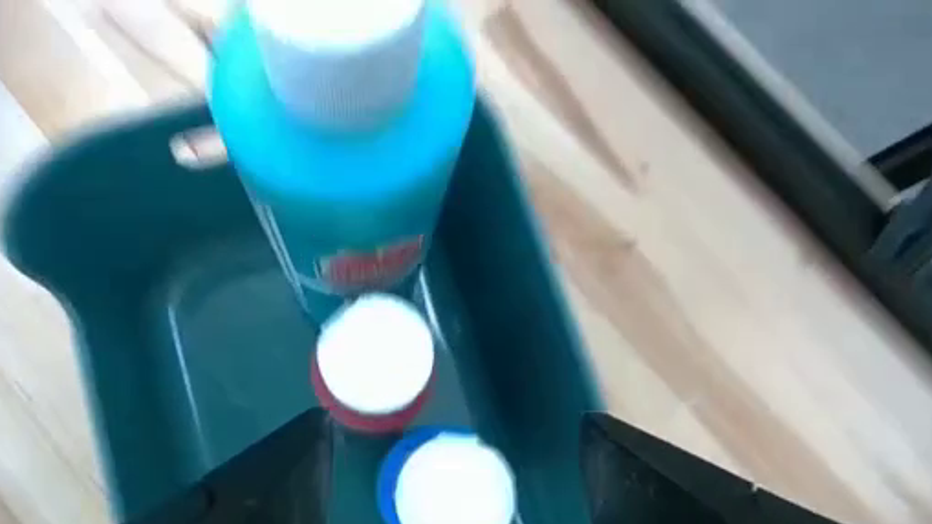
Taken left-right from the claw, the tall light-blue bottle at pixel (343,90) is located 2.0 centimetres left.
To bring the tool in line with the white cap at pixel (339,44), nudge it left.
